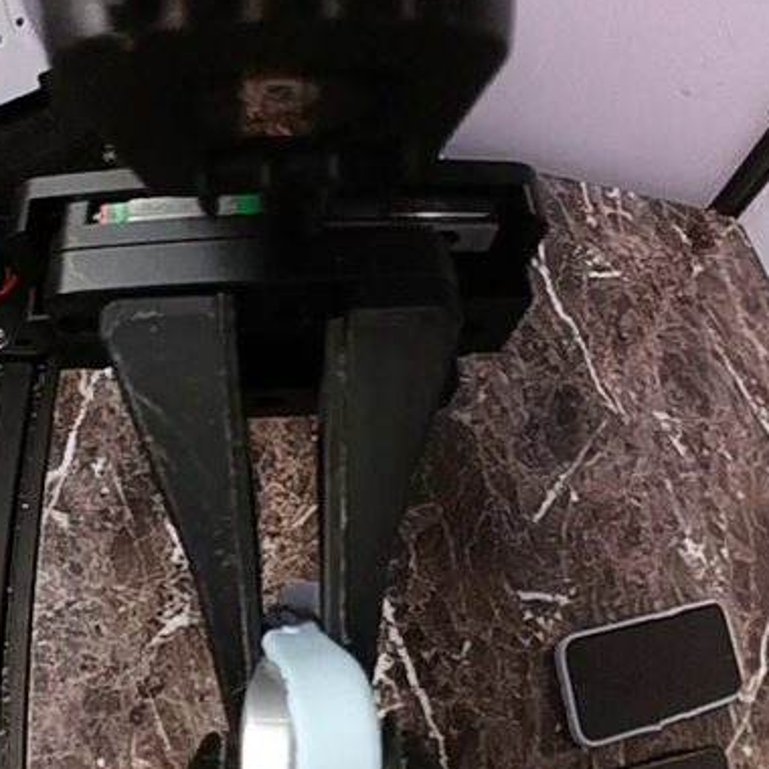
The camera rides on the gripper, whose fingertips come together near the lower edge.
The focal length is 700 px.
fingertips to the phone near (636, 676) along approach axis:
22.3cm
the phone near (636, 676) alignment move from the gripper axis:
right: 21.3cm and down: 24.1cm
